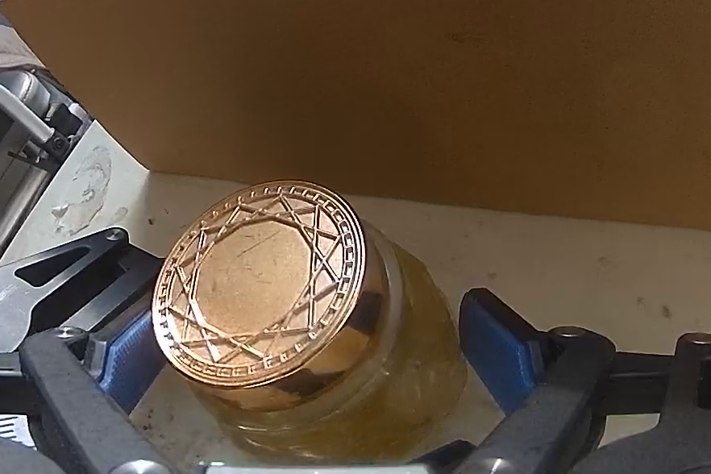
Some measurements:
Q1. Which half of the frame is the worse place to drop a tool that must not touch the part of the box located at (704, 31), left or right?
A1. right

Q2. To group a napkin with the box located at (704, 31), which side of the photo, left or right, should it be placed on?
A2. right

